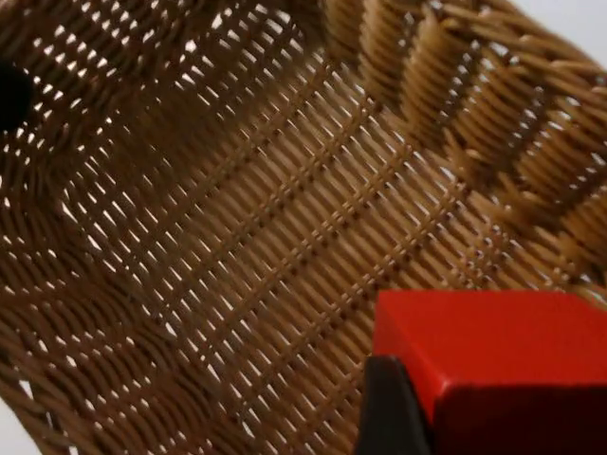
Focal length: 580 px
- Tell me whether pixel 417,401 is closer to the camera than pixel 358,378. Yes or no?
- yes
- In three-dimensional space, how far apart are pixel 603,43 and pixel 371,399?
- 33.0 centimetres
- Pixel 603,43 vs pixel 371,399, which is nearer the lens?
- pixel 371,399
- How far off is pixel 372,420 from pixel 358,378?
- 17.3 centimetres
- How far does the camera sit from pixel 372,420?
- 9.1 centimetres
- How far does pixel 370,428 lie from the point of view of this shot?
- 8.9 centimetres
